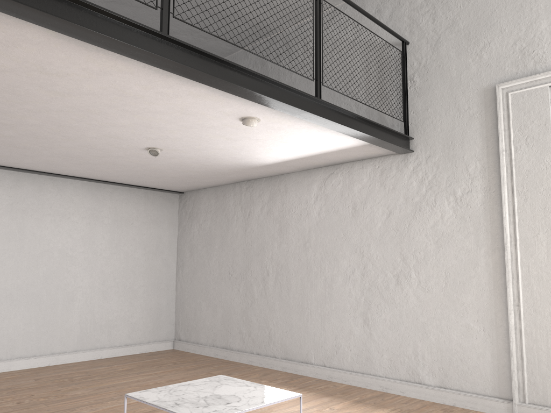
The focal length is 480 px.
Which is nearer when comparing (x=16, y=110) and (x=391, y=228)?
(x=16, y=110)

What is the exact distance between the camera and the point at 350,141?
15.0 ft

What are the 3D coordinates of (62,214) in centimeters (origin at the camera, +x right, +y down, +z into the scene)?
(-286, 6, 639)

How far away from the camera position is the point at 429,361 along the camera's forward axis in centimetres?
461

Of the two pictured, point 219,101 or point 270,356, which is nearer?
point 219,101

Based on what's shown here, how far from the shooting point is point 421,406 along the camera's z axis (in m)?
4.35

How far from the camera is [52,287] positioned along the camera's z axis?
6219 mm

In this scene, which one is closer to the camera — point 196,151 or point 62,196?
point 196,151

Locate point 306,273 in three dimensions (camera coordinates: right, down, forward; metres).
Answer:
(0.38, 0.76, 5.76)

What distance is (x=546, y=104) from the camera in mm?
4105

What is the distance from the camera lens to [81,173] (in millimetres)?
6190

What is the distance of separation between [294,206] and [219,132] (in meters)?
1.97

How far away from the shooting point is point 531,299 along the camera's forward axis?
4042mm

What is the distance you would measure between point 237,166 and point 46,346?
3.37 meters

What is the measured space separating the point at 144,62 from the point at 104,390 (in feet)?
11.6

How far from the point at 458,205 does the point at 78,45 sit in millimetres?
3524

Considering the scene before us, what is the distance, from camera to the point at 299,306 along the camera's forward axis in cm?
579

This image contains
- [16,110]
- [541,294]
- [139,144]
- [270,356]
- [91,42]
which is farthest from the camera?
[270,356]

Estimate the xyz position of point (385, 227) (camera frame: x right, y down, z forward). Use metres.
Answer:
(1.17, 0.18, 5.07)

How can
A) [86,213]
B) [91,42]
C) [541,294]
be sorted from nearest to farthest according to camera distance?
[91,42], [541,294], [86,213]

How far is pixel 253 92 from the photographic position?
3.30m

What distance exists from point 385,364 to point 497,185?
6.93ft

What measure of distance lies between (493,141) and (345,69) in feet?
6.59
